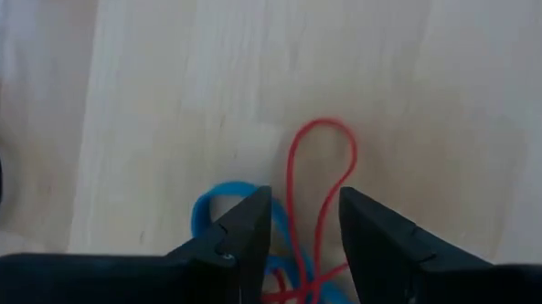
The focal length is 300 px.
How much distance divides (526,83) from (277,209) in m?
0.106

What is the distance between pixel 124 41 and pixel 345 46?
9.4 centimetres

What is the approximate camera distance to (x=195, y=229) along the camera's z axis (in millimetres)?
126

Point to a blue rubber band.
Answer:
(217,202)

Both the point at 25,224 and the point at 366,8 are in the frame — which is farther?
the point at 25,224

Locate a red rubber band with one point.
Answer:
(320,178)

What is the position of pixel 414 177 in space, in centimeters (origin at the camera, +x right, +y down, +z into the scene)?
(5.7, 1.0, 11.7)

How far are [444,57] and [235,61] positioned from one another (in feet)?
0.268

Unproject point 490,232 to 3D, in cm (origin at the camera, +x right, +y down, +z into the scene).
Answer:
(8.6, 3.2, 11.5)

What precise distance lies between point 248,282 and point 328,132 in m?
0.065

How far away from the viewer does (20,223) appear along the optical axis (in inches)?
5.61

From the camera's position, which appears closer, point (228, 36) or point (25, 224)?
point (228, 36)

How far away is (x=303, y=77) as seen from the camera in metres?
0.119

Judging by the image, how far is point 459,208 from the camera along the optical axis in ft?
0.380

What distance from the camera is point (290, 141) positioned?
0.122m

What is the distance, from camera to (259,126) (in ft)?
0.405

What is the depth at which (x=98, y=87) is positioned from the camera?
13.1 centimetres

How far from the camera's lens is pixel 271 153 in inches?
4.87
